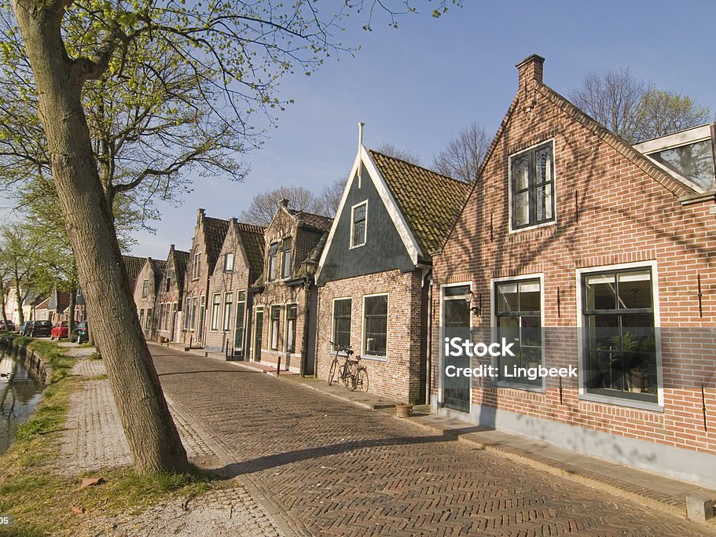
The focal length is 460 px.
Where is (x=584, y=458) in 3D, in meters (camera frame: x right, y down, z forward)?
(3.61, 3.04, 7.37)

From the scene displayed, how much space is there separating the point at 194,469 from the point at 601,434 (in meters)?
6.16

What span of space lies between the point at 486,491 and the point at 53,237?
93.1ft

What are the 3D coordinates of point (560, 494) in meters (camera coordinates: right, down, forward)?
(2.65, 2.95, 6.02)

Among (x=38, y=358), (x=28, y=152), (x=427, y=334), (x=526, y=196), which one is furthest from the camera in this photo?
(x=38, y=358)

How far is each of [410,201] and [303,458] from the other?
8.36 m

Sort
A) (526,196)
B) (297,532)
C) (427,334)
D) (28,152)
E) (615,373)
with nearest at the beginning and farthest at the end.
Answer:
(297,532) → (615,373) → (526,196) → (427,334) → (28,152)

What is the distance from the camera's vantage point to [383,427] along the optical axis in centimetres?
957

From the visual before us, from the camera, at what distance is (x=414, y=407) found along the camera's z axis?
38.0 ft

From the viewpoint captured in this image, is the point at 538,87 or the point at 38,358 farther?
the point at 38,358

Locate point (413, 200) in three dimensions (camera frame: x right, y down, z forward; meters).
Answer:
(1.64, -2.01, 13.54)

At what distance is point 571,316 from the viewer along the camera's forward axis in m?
7.94

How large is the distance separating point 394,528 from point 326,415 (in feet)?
18.8

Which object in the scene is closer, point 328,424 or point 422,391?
point 328,424

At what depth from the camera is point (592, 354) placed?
767 centimetres

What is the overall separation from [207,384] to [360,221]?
703cm

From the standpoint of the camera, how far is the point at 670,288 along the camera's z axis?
6.64 m

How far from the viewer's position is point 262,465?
6548 millimetres

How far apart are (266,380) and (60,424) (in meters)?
7.75

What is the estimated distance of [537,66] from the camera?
31.4 ft

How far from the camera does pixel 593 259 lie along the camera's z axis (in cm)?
771

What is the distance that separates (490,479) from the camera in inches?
258

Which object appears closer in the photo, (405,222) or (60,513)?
(60,513)
